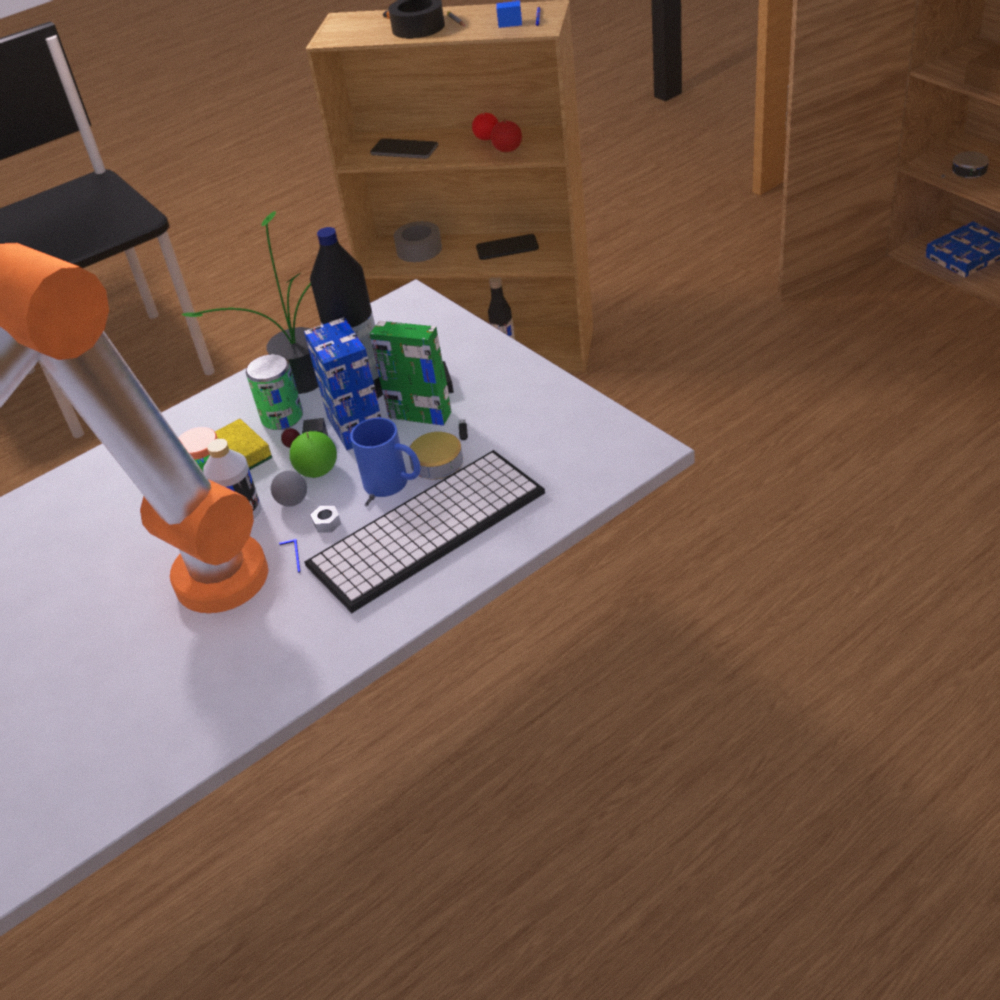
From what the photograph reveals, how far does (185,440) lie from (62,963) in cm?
91.8

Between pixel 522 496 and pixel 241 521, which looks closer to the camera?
pixel 241 521

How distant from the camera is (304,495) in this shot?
6.140 ft

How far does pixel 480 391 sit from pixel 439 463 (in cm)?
22.9

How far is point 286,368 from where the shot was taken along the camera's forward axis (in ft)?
6.492

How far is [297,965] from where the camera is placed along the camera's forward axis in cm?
196.4

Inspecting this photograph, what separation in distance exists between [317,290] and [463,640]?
83.8 cm

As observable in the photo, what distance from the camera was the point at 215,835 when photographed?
7.101 feet

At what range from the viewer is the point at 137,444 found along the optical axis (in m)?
1.513

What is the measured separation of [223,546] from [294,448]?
273 mm

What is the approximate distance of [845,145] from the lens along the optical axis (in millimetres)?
2971

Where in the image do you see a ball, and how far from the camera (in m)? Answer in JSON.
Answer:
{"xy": [289, 437], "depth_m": 1.973}

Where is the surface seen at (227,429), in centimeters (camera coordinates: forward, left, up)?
(200.4, 45.7, 11.8)

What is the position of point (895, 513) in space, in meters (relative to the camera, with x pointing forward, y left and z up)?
(2.563, -0.848, -0.029)

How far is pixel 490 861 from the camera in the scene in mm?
2063

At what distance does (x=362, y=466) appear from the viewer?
184.9 centimetres

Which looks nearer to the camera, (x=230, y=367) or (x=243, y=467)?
(x=243, y=467)

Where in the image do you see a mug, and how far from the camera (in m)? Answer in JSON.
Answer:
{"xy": [381, 457], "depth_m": 1.827}

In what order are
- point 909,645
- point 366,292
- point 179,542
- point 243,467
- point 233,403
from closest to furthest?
point 179,542
point 243,467
point 366,292
point 233,403
point 909,645
